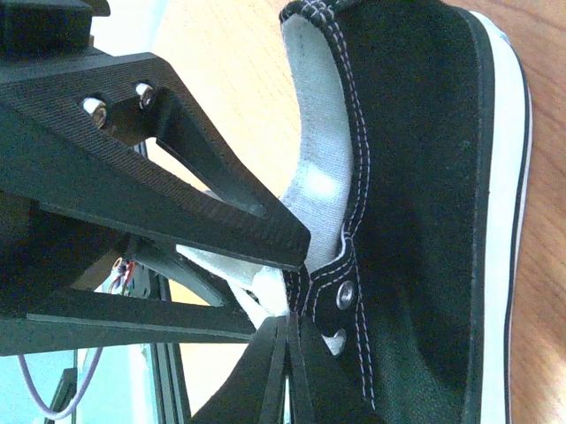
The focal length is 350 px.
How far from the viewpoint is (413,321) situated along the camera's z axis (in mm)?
107

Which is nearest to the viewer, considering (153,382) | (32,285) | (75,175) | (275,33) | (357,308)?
(75,175)

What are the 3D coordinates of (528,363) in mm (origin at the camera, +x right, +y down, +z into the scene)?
(74, 46, 103)

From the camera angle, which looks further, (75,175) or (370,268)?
(370,268)

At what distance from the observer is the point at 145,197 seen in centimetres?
7.9

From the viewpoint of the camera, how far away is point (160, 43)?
495mm

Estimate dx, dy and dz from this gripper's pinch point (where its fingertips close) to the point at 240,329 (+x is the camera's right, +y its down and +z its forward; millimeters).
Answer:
(-15, 5, 17)

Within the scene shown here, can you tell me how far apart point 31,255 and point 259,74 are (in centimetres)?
19.8

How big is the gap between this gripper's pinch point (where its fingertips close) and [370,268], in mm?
40

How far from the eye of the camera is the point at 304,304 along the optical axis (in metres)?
0.103

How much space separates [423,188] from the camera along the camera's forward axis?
0.109 meters

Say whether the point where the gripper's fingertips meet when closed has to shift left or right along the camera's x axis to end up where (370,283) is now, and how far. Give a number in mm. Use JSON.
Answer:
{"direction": "right", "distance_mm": 29}

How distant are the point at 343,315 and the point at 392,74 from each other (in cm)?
8.2

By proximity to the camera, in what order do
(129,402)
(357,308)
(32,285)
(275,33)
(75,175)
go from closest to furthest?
1. (75,175)
2. (32,285)
3. (357,308)
4. (275,33)
5. (129,402)

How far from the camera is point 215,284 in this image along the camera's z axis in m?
0.124

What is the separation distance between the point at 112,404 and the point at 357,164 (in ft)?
1.633

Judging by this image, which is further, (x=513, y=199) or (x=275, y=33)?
(x=275, y=33)

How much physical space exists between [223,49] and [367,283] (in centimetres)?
27.2

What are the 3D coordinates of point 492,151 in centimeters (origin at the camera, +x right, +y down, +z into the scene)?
(5.9, -1.7, 9.7)

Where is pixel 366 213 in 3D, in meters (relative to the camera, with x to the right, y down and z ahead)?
(0.029, 0.001, 0.123)

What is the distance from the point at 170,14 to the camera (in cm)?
47.3

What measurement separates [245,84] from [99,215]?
0.716ft

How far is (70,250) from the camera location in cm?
10.8

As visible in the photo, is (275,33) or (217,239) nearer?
(217,239)

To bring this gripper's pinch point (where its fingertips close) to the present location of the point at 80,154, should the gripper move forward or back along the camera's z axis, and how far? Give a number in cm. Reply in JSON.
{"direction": "back", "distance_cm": 2.3}

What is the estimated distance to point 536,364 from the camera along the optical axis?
0.334 ft

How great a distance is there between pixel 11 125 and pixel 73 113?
0.013 metres
